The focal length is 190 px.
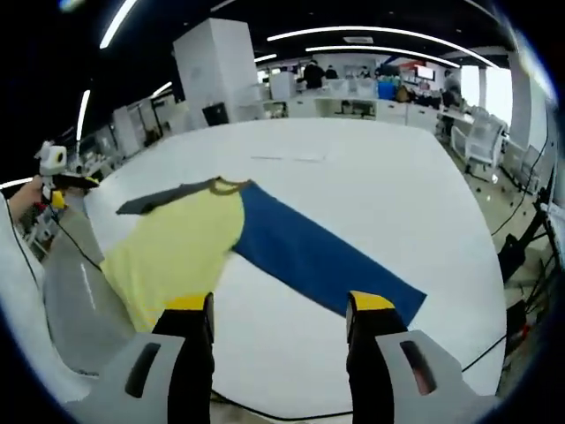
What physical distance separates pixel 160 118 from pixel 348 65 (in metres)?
6.424

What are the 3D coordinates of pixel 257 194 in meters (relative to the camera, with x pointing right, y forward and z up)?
(-0.051, 0.438, 0.042)

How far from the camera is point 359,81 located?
68.11 inches

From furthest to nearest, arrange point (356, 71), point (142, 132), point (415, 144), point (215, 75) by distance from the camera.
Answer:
point (356, 71) → point (142, 132) → point (215, 75) → point (415, 144)

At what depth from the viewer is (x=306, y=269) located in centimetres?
26.4

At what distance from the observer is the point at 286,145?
0.681 m

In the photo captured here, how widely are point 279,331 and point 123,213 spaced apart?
0.693 m

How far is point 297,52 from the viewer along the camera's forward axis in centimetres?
461.2

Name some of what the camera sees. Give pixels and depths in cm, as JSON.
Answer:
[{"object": "collar", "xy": [225, 185], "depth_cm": 50.3}, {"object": "blue sleeve", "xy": [318, 256], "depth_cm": 27.8}]

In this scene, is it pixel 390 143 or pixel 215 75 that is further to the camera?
pixel 215 75

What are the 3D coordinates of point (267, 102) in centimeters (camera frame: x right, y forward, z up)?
(-15.7, 232.7, 156.4)

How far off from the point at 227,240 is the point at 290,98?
7.872ft

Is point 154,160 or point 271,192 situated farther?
point 154,160

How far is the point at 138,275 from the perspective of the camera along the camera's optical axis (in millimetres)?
294

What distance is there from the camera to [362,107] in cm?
361.6

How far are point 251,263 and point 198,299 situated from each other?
0.675 ft

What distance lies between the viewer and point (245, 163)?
60.6 cm

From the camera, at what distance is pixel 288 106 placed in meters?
2.222
